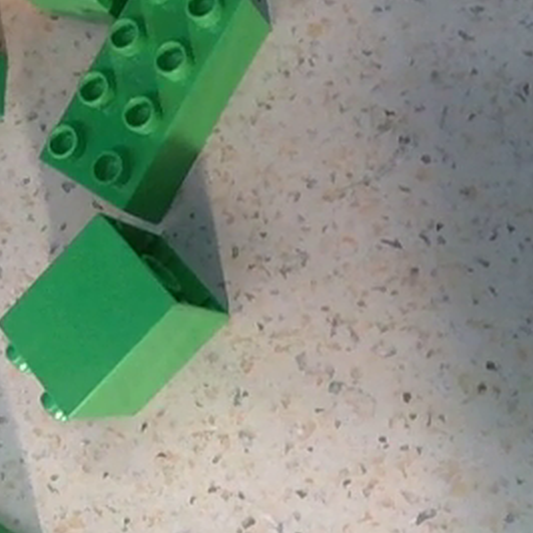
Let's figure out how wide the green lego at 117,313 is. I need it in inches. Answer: About 1.8 in, judging by the image.
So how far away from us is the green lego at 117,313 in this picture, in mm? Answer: 181 mm from the camera.
